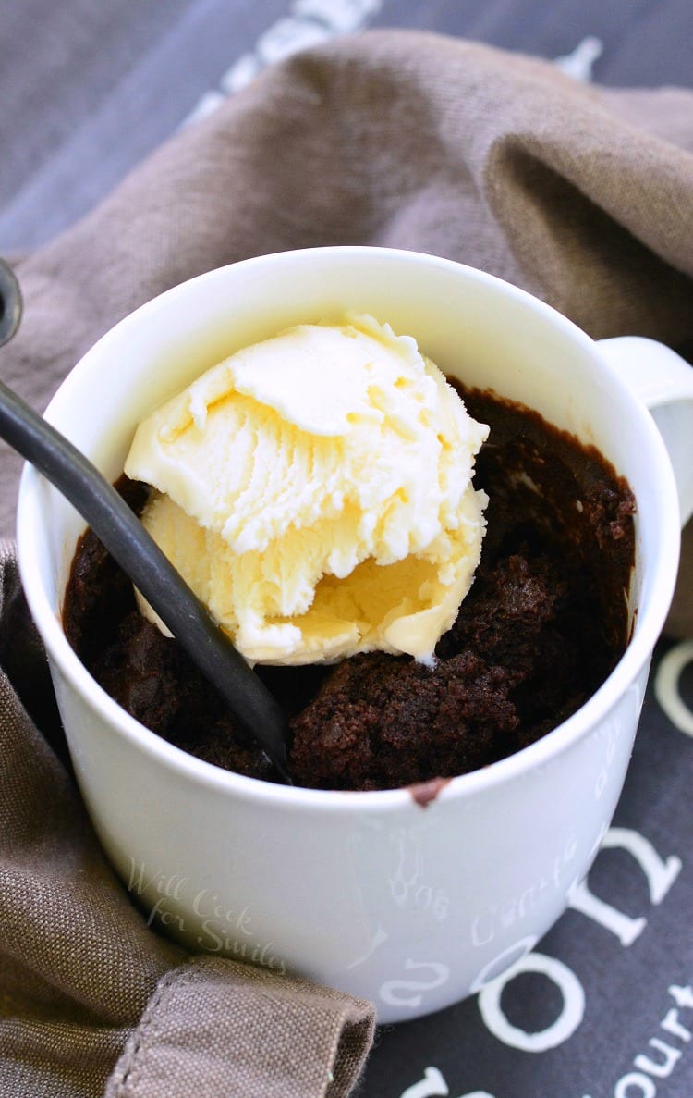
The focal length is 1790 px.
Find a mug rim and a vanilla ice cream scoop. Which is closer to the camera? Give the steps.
Mug rim: pixel (400, 794), depth ≈ 21.8 cm
Vanilla ice cream scoop: pixel (319, 494), depth ≈ 24.7 cm
Depths: 21.8 < 24.7
Closer to the camera: mug rim
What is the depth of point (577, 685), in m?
0.265
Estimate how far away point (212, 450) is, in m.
0.252
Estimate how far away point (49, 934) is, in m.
0.257
